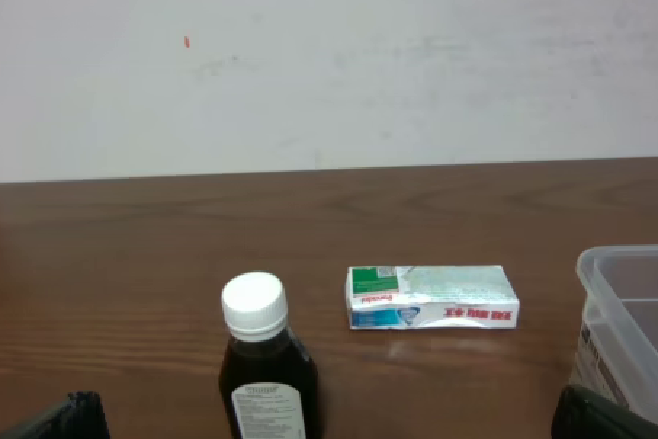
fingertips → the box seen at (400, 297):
24.7cm
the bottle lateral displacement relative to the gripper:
2.4cm to the left
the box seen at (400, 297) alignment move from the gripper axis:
5.8cm to the right / 10.9cm down
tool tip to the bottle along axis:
10.9cm
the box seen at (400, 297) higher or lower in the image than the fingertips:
higher
